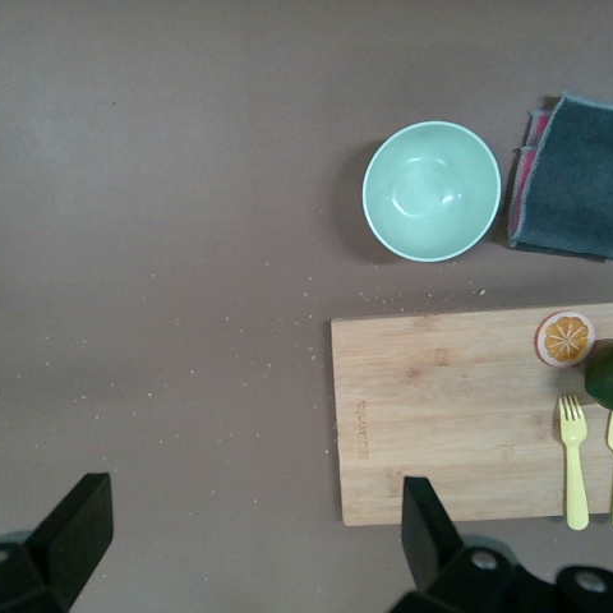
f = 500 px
Find the depth of the wooden cutting board.
509 mm
Give me the width of the orange slice, please.
59 mm
Measure the straight-line distance from the orange slice @ (565, 337) to the wooden cutting board @ (448, 395).
127 mm
